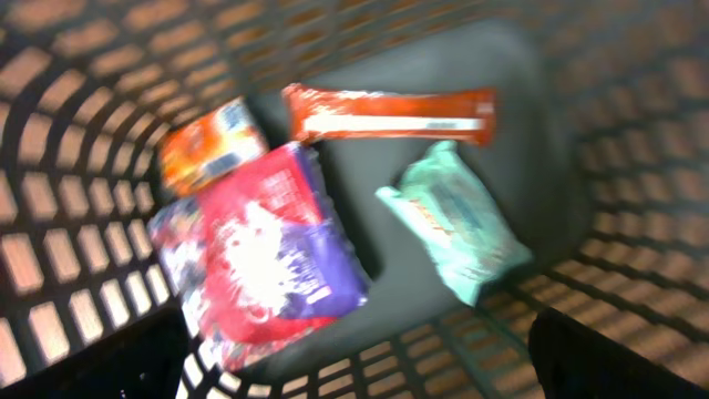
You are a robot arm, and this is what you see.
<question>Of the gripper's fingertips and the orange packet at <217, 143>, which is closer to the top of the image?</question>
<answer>The orange packet at <217, 143>.</answer>
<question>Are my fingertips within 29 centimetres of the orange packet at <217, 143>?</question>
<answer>Yes.</answer>
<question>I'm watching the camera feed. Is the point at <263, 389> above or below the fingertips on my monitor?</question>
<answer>Below.</answer>
